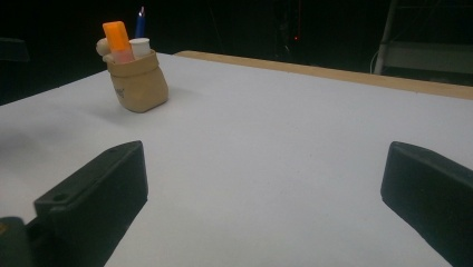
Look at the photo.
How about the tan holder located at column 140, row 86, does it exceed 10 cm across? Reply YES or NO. NO
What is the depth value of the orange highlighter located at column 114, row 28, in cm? It's roughly 32.1 cm from the lens.
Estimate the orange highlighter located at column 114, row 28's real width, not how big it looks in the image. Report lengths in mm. Something like 27 mm.
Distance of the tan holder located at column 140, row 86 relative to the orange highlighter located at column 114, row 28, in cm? approx 8.1 cm
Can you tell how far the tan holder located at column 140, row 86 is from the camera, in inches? Depth: 13.6 in.
